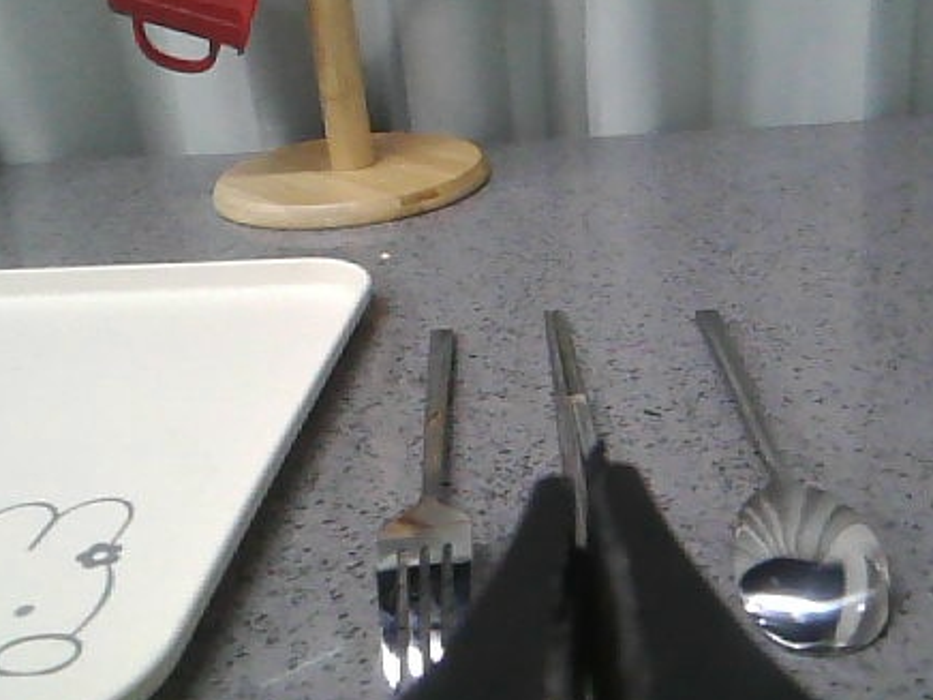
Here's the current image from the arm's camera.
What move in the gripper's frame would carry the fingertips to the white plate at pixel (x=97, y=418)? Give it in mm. Left by 162 millimetres, down by 103 millimetres and forward by 214 millimetres
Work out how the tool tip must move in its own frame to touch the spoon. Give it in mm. Right by 54 millimetres, down by 86 millimetres and forward by 113 millimetres
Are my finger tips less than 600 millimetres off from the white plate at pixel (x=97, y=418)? Yep
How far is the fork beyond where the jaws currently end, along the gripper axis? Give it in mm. Around 117 millimetres
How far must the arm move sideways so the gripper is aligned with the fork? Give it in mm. Left by 38 millimetres
